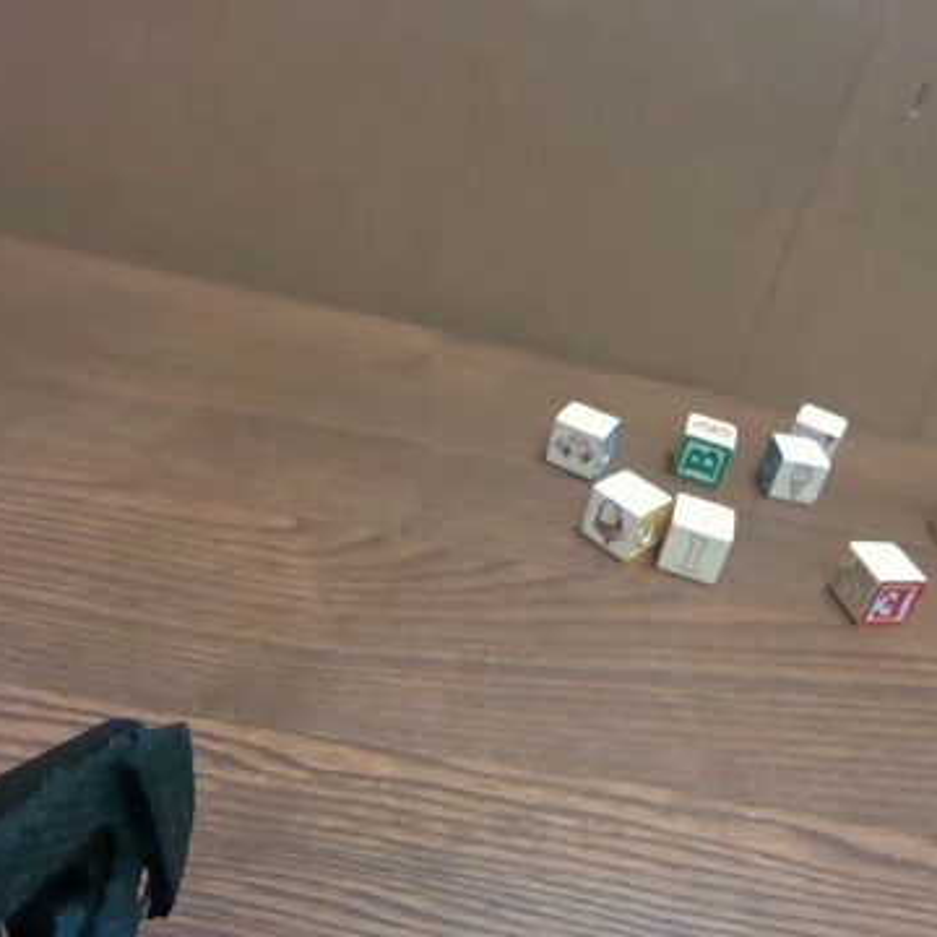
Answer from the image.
Find the distance between the pale hammer-printed wooden cube near x=628, y=508 and the camera.
40.9cm
To grasp the pale hammer-printed wooden cube near x=628, y=508, what opening width is needed?
4.0cm
